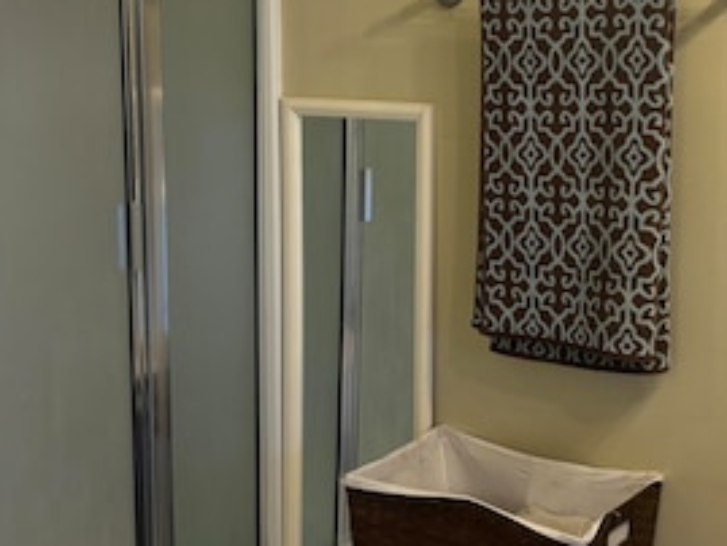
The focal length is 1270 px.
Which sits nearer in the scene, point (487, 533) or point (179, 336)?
point (487, 533)

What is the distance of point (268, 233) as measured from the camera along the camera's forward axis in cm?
259

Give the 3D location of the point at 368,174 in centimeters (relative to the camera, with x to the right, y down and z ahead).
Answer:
(1, -20, 253)

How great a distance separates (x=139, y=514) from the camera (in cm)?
247

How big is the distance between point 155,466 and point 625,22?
3.97ft

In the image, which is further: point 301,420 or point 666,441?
point 301,420

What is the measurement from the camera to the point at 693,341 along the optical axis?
2.15 m

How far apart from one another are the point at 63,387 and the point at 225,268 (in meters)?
0.41

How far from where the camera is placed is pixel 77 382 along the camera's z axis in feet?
7.62

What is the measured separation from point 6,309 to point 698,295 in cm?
116

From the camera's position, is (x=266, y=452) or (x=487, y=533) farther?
(x=266, y=452)

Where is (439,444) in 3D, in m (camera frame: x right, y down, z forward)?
(0.15, 0.33, 2.45)

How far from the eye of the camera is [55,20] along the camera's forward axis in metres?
2.18

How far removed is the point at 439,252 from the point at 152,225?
533mm

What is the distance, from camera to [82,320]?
2.31m

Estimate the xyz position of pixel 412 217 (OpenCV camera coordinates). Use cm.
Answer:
(10, -11, 247)

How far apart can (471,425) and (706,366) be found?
508 mm

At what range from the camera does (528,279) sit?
2.21 m

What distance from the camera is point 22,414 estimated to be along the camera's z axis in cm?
224

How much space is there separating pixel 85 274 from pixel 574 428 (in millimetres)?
918

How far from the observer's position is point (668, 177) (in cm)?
205
